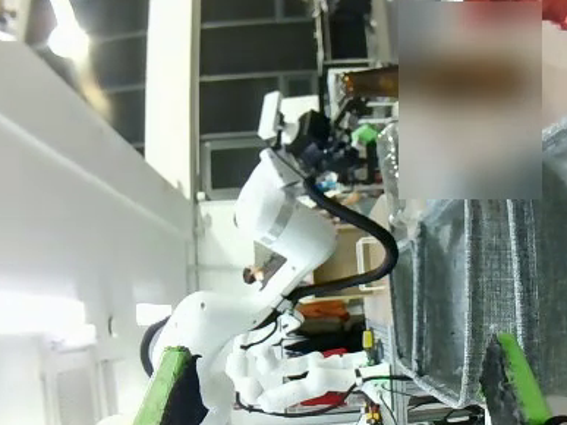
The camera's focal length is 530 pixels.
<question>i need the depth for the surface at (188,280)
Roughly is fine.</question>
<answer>The depth is 573 centimeters.</answer>
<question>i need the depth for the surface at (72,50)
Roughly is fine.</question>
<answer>The depth is 461 centimeters.</answer>
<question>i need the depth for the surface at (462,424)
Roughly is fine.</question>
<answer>The depth is 231 centimeters.</answer>
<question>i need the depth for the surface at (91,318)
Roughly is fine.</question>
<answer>The depth is 340 centimeters.</answer>
